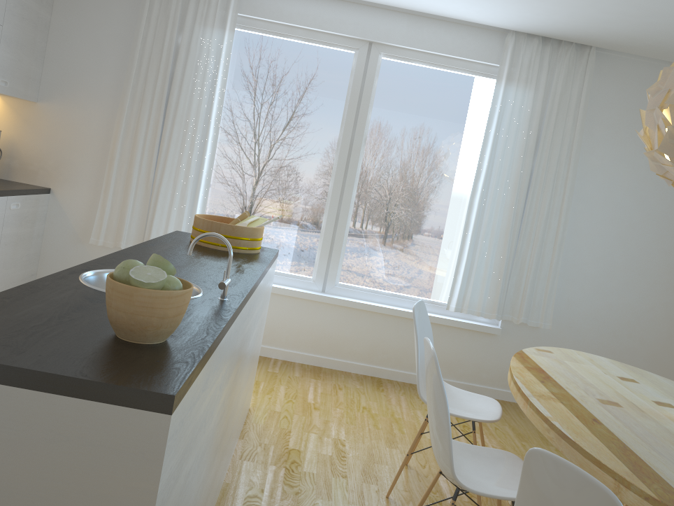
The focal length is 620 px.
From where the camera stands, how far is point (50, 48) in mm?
4437

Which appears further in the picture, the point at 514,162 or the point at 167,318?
the point at 514,162

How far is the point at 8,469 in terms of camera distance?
1.23 metres

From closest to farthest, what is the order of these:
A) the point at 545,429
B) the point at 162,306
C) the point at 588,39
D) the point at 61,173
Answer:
the point at 162,306
the point at 545,429
the point at 588,39
the point at 61,173

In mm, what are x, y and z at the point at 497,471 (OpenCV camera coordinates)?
(605, 819, 2388)

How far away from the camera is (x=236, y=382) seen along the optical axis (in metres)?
2.51

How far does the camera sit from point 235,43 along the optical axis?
4535 mm

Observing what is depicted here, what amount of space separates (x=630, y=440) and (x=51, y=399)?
1.86 m

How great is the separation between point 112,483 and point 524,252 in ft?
12.6

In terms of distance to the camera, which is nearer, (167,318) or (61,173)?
(167,318)

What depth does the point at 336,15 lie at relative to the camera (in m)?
4.43

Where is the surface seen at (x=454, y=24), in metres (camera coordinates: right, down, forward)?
(0.86, -1.68, 4.44)

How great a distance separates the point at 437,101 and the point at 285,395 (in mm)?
2392

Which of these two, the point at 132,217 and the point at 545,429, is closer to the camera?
the point at 545,429

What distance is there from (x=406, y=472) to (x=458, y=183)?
225 centimetres

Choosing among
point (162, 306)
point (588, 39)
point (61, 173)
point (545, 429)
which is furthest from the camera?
point (61, 173)

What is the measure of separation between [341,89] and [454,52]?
0.87 meters

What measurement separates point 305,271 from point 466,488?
278cm

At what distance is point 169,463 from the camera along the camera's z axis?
1.31 meters

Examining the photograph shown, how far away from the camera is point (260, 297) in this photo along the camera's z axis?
2.89 meters

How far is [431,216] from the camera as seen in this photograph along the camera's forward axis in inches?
185

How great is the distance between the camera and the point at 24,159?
4.54 m

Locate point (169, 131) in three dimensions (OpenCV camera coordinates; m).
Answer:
(-1.21, -0.87, 4.43)
